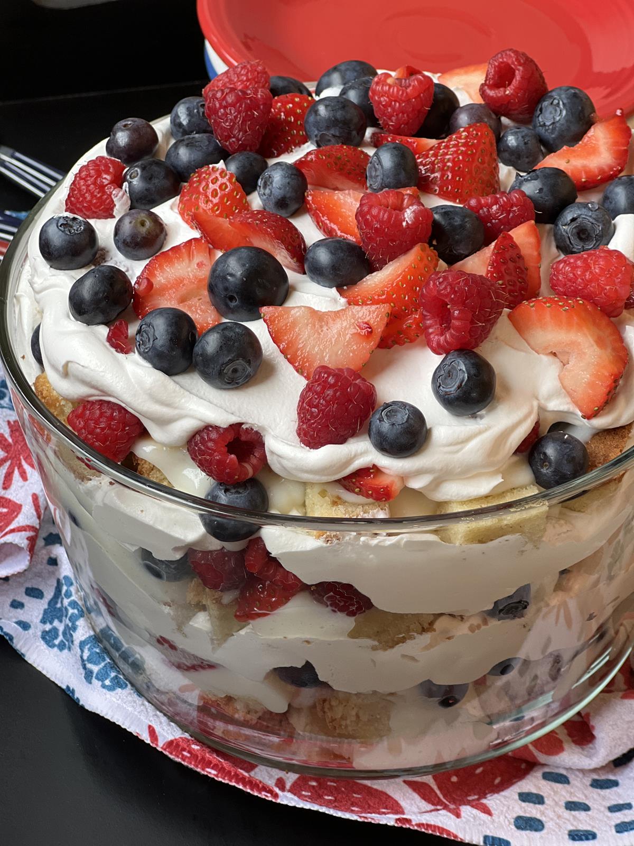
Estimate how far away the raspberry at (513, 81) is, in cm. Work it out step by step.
Opposite edges: (529, 56), (496, 115)
Physical size: about 2.3 cm
Size in the image = sqrt((529 - 496)^2 + (115 - 56)^2) = 68 px
Focal length: about 870 px
Distance = focal length * physical size / size in the image = 870 * 2.3 / 68 = 29.4 cm
